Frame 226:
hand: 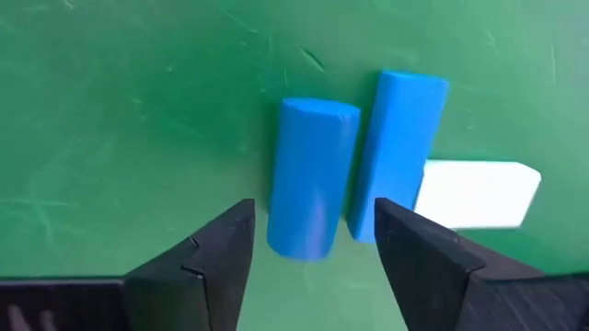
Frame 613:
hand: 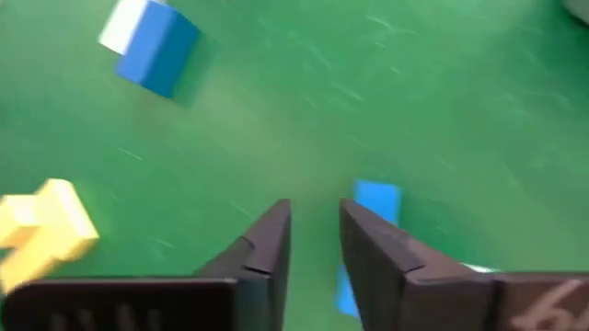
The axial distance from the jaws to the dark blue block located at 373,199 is 5.8 cm.
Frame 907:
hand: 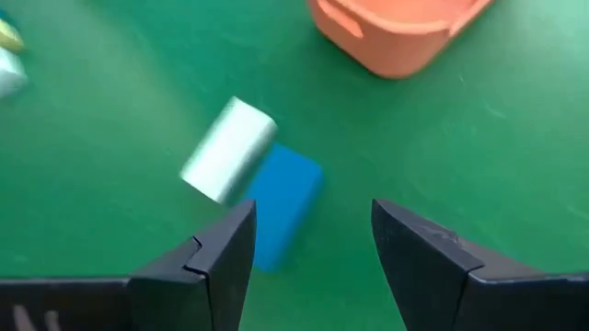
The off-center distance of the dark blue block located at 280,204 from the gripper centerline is 1.7 cm left.
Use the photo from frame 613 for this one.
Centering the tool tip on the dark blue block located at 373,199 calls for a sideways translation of 3.6 cm right.
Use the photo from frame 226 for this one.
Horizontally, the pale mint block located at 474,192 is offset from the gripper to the right.
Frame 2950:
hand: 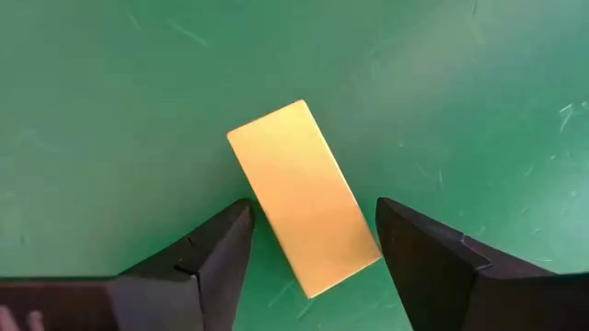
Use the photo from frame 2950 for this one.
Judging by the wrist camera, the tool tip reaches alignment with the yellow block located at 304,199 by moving up.
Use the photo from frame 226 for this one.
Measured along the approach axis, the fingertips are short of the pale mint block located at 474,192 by 3.3 cm.
